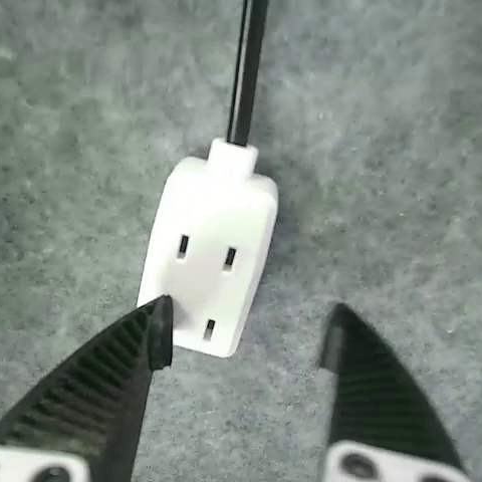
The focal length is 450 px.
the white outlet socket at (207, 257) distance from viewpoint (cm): 12.0
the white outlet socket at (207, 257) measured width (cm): 3.2
